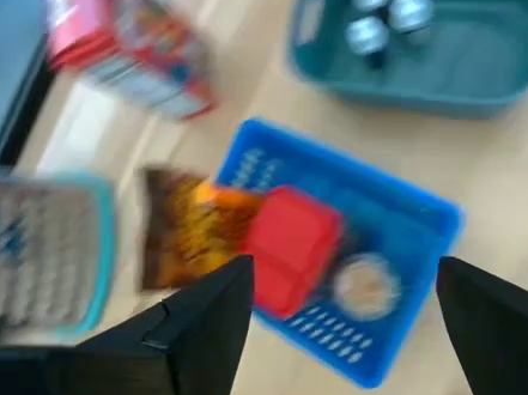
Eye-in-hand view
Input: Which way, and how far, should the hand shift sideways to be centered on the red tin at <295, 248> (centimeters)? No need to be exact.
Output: 2 cm left
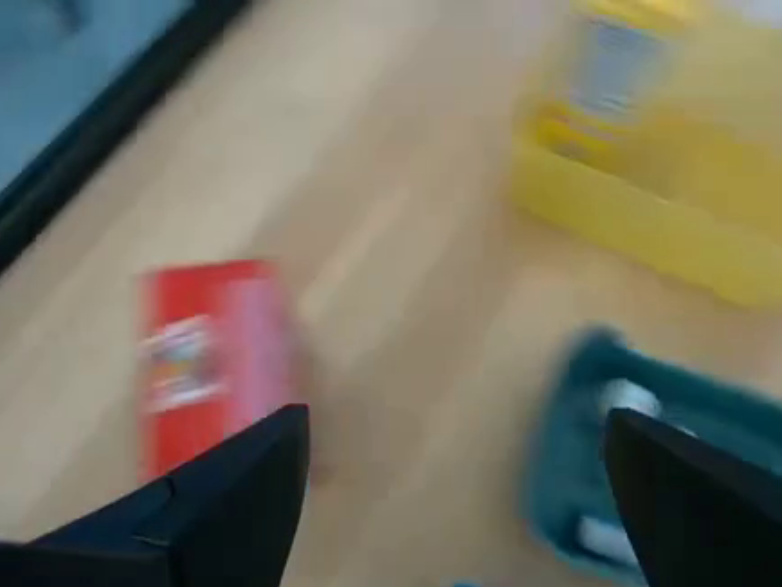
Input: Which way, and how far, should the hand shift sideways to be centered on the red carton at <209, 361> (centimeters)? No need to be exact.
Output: 7 cm left
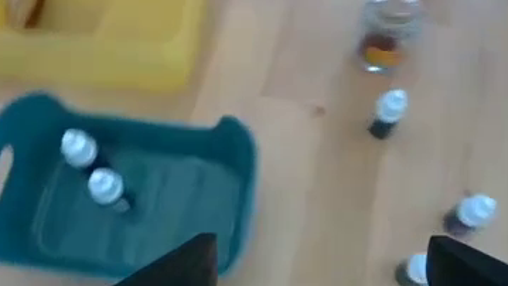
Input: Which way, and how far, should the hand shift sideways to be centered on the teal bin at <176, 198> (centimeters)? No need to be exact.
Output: 8 cm left
